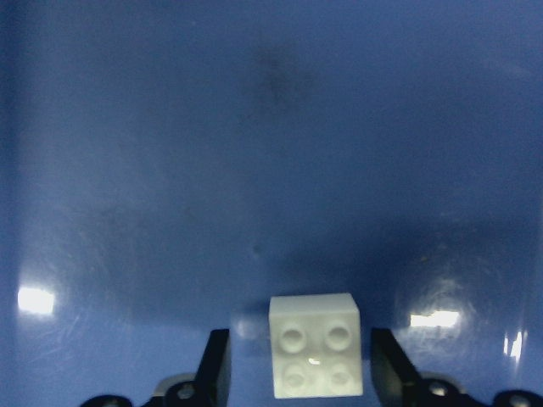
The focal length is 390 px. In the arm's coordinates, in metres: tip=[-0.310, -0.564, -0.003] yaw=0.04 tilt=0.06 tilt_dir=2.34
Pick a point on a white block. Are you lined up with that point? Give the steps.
White block: at (314, 356)
Where the gripper would land: (304, 346)
Offset right in the picture ~ 0.003 m
Offset up in the picture ~ 0.004 m
Picture right, in the arm's axes = (cos(yaw), sin(yaw)) = (cos(0.04), sin(0.04)) = (0.999, 0.040)
Picture up, in the arm's axes = (-sin(yaw), cos(yaw)) = (-0.040, 0.999)
Move = offset right * picture right + offset up * picture up = 0.003 * (0.999, 0.040) + 0.004 * (-0.040, 0.999) = (0.003, 0.004) m
New position = tip + move = (-0.310, -0.564) + (0.003, 0.004) = (-0.307, -0.560) m
Distance to move = sqrt(0.003**2 + 0.004**2) = 0.005 m
Lined up (within 0.02 m)? 0.005 < 0.02, so yes
